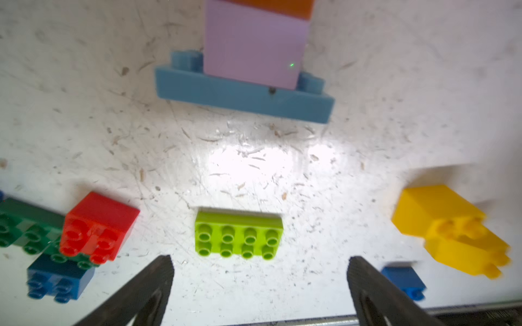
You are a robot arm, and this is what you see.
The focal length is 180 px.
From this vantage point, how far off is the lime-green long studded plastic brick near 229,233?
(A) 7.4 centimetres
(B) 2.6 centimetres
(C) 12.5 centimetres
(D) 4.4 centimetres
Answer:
C
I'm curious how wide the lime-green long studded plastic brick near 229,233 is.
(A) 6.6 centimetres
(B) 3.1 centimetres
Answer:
B
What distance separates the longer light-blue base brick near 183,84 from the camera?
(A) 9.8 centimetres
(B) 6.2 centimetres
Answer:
B
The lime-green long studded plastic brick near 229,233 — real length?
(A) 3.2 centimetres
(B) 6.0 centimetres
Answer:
B
